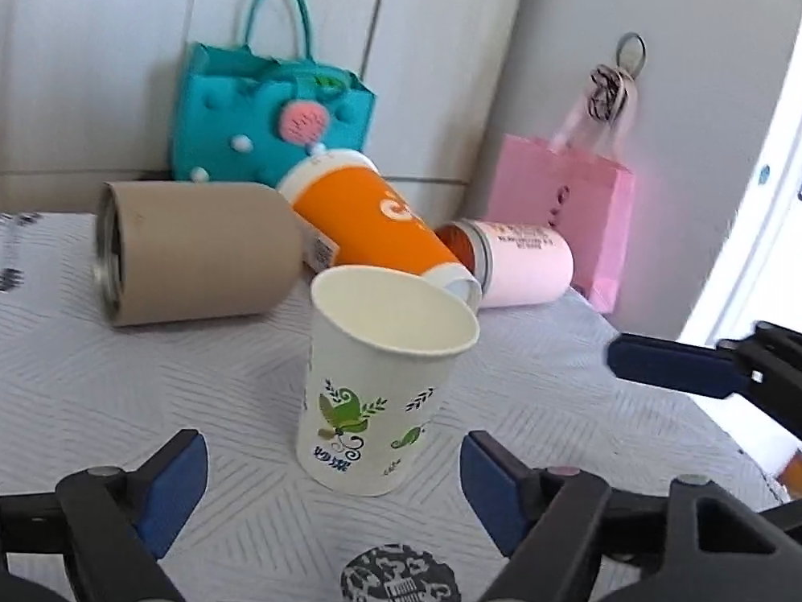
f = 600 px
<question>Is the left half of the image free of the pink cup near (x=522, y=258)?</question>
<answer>yes</answer>
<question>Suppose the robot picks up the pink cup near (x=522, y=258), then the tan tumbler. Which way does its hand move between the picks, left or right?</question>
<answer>left</answer>
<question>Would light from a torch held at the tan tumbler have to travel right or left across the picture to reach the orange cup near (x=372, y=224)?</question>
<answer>right</answer>
